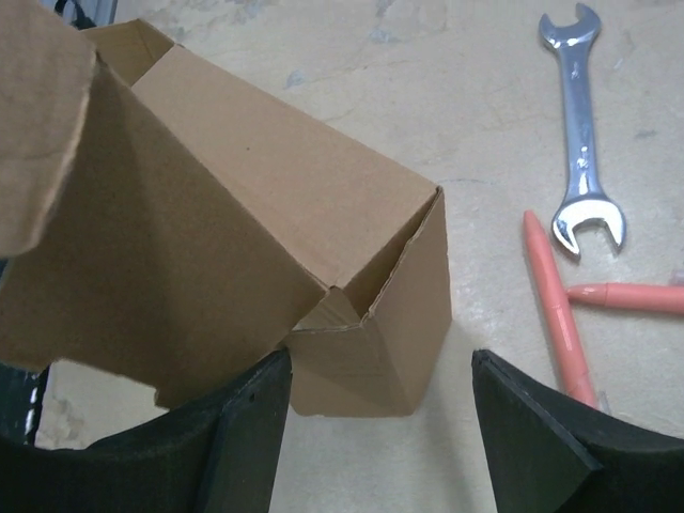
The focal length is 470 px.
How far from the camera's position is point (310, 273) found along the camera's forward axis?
0.133 metres

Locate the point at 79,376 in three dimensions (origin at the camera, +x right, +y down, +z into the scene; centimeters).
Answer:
(-15.6, 7.2, 29.0)

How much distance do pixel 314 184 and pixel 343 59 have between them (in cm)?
20.4

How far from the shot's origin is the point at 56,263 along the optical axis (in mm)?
80

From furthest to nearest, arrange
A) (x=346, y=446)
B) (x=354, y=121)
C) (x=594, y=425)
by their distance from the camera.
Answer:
(x=354, y=121)
(x=346, y=446)
(x=594, y=425)

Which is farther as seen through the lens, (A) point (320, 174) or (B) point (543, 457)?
(A) point (320, 174)

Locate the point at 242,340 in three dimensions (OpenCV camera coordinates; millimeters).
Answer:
(-25, 21, 120)

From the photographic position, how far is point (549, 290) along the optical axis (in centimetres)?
20.1

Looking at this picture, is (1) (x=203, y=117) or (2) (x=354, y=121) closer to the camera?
(1) (x=203, y=117)

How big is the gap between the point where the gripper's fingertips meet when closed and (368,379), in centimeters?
3.6

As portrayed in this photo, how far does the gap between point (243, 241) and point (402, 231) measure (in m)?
0.058

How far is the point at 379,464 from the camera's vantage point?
20.4 centimetres

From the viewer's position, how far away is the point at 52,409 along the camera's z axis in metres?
0.285

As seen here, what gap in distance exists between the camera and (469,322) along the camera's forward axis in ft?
0.715

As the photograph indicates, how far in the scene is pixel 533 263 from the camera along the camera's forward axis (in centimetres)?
21.3

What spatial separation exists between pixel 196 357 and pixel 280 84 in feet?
0.916

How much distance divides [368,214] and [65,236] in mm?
92

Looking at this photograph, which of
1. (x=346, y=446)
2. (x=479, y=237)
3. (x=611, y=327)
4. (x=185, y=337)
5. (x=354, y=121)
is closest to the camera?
(x=185, y=337)

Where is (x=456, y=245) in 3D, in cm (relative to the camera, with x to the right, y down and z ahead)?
(6.0, -0.6, 23.8)

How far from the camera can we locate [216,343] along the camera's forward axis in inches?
4.48

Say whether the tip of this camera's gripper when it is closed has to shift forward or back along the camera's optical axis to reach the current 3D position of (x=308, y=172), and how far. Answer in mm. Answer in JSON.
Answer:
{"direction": "forward", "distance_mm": 25}

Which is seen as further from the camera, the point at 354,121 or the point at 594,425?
the point at 354,121

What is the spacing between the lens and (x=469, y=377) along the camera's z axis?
0.678ft

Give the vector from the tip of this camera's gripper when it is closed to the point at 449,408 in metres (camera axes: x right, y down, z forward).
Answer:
(0.035, 0.040, 0.057)

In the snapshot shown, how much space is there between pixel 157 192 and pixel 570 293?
17.9 centimetres

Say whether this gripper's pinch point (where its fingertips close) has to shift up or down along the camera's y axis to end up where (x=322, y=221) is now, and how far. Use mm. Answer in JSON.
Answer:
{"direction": "up", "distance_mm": 40}
